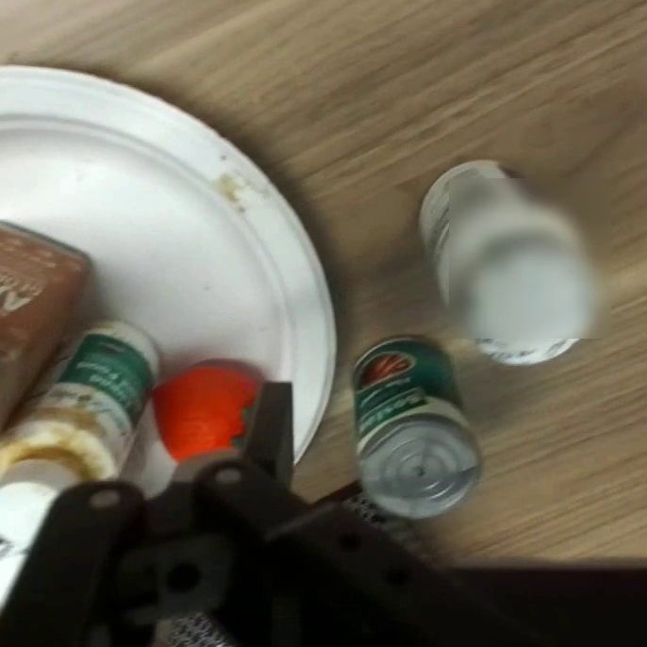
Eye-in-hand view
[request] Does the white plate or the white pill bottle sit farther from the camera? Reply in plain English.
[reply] Looks like the white plate.
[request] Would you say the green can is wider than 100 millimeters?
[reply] nope
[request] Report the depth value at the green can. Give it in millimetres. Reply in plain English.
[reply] I'd say 265 millimeters.
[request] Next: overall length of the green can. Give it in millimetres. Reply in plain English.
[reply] I make the green can about 76 millimeters.
